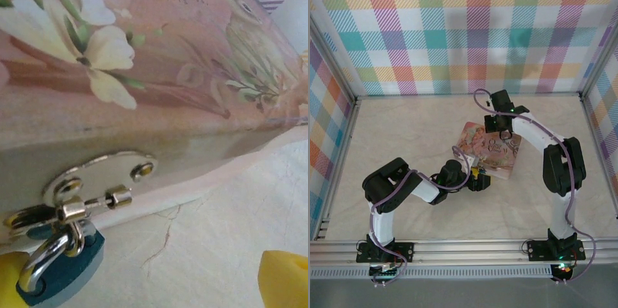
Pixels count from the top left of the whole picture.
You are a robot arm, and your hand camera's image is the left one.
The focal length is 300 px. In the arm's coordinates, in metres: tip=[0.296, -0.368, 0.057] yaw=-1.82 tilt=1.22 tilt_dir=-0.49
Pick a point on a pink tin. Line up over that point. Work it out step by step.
Pink tin: at (132, 83)
Where the gripper would land: (93, 295)
Gap right in the picture ≈ -0.030 m (measured parallel to the ground, though from here the point appears right of the landing spot)
Gap up in the picture ≈ 0.024 m
Picture right, in the arm's axes = (cos(yaw), sin(yaw)) = (cos(-1.82), sin(-1.82)) = (-0.247, -0.969)
Picture up, in the arm's axes = (-sin(yaw), cos(yaw)) = (0.969, -0.247)
Move = gap right × picture right + gap up × picture up = -0.030 × (-0.247, -0.969) + 0.024 × (0.969, -0.247) = (0.031, 0.023) m
Target = tip + move = (0.296, -0.368) + (0.031, 0.023) = (0.327, -0.345) m
Distance to move = √(0.031² + 0.023²) = 0.039 m
Lined up already (within 0.02 m)? 0.039 ≥ 0.02, so no
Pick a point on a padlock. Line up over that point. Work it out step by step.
Padlock: at (59, 276)
Where the gripper would land: (93, 295)
Gap right in the picture ≈ -0.024 m
Gap up in the picture ≈ -0.005 m (measured parallel to the ground, though from here the point appears above the landing spot)
Picture right, in the arm's axes = (cos(yaw), sin(yaw)) = (cos(-1.82), sin(-1.82)) = (-0.247, -0.969)
Picture up, in the arm's axes = (-sin(yaw), cos(yaw)) = (0.969, -0.247)
Move = gap right × picture right + gap up × picture up = -0.024 × (-0.247, -0.969) + (-0.005) × (0.969, -0.247) = (0.001, 0.024) m
Target = tip + move = (0.296, -0.368) + (0.001, 0.024) = (0.297, -0.344) m
Distance to move = √(0.001² + 0.024²) = 0.024 m
Lined up already (within 0.02 m)? 0.024 ≥ 0.02, so no
